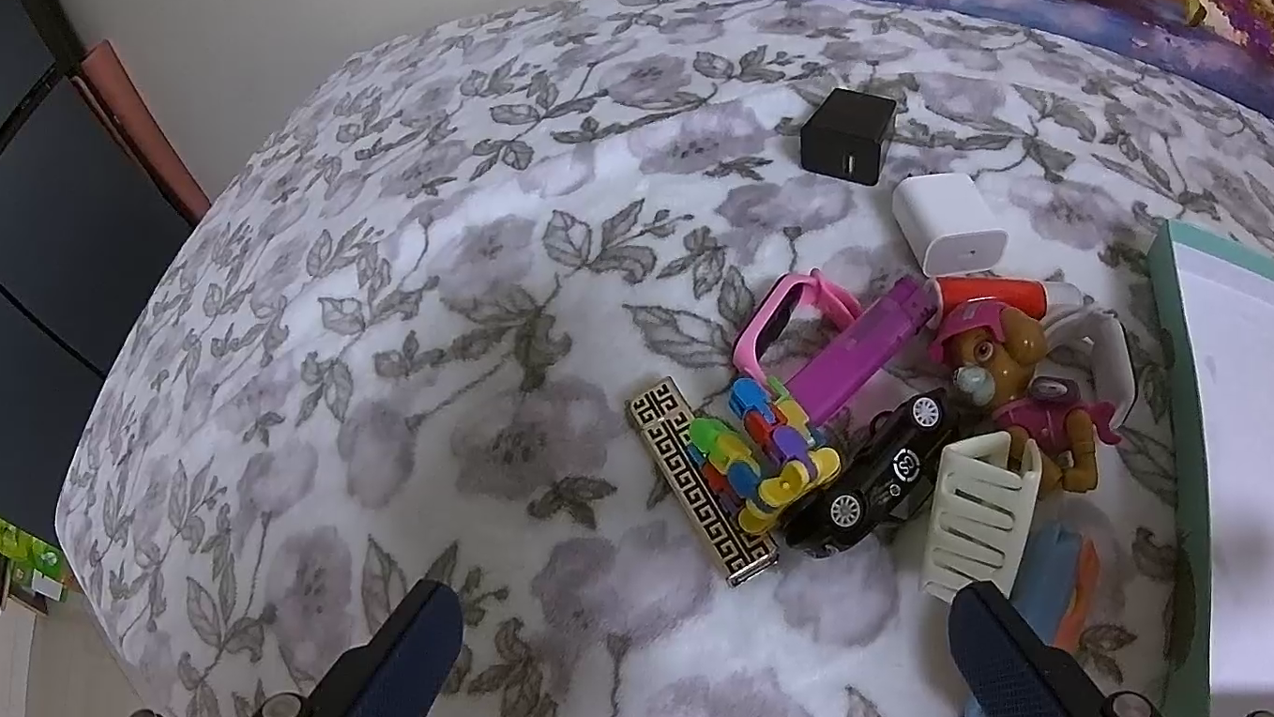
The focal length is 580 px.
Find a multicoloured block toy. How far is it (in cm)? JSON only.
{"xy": [785, 459], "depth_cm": 17.0}
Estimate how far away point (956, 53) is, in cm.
32.3
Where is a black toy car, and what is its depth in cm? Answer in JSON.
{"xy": [884, 485], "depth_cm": 17.3}
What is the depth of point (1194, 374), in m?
0.166
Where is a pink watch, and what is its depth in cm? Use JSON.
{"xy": [790, 290], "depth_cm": 22.6}
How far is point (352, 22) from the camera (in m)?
0.522
